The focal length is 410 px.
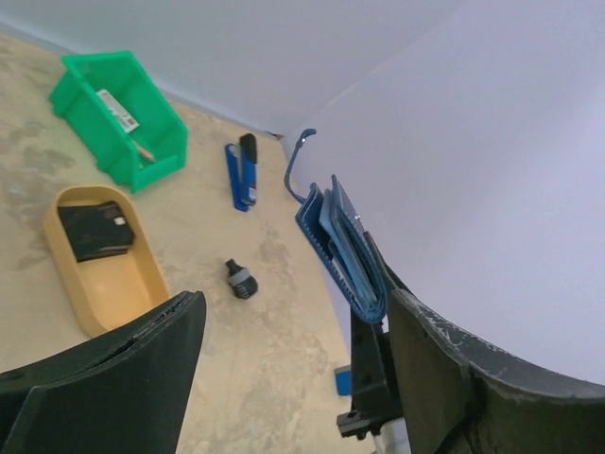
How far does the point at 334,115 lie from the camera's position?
3.132 feet

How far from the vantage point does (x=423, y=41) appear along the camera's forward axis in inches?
33.10

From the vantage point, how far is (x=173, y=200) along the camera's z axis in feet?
2.150

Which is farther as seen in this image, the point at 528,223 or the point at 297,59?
the point at 297,59

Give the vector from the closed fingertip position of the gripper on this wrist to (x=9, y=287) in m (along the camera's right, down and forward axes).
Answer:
(-0.302, 0.036, 0.280)

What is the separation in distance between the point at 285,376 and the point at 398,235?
349 mm

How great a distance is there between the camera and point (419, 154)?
80.7 centimetres

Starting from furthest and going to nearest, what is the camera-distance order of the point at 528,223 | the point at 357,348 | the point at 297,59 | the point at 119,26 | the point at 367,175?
1. the point at 367,175
2. the point at 297,59
3. the point at 528,223
4. the point at 119,26
5. the point at 357,348

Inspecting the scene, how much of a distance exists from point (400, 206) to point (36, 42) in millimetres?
660

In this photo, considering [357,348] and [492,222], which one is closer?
[357,348]

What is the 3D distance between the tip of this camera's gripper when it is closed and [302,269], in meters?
0.701

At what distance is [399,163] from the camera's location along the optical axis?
2.729 feet

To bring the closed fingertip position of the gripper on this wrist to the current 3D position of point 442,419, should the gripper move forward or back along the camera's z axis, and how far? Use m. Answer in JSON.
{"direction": "back", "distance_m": 0.063}

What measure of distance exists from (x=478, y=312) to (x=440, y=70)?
0.477 meters

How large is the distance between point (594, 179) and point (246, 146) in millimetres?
599

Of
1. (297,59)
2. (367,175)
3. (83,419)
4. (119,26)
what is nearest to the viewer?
(83,419)

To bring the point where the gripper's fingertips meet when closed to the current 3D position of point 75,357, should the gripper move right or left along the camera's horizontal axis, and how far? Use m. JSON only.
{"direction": "left", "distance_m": 0.043}

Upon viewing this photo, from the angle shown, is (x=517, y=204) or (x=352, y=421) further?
(x=517, y=204)

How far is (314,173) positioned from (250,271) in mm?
341

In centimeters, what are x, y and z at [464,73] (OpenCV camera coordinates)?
(31.4, -29.7, 77.4)

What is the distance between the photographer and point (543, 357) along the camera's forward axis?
657 millimetres

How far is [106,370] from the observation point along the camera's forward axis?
7.8 centimetres

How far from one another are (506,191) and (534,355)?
0.283 metres

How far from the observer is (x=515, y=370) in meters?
0.075

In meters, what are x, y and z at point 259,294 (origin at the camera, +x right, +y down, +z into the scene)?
(-0.074, 0.118, 0.711)

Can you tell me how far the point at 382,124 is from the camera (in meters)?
0.869

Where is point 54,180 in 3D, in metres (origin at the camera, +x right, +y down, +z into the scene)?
(-0.310, -0.059, 0.516)
